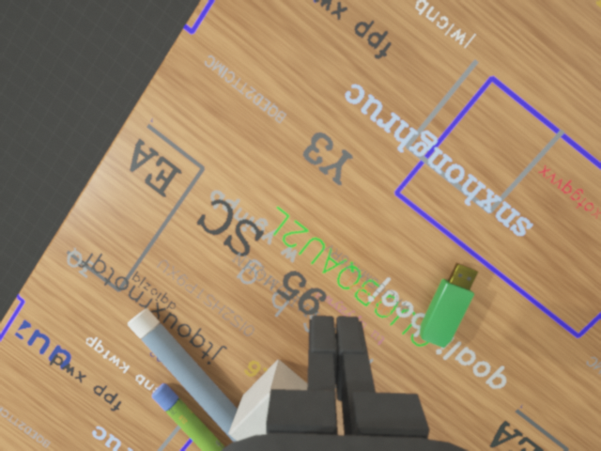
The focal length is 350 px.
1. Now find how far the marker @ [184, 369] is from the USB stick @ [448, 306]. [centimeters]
16.4 centimeters
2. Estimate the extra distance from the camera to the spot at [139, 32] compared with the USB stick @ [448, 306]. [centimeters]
80.1 centimeters
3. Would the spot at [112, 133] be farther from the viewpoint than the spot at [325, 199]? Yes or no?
Yes
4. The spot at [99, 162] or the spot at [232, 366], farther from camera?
The spot at [99, 162]
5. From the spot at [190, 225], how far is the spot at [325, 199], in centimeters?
8.5 centimeters
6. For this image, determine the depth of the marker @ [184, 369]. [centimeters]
21.8 centimeters
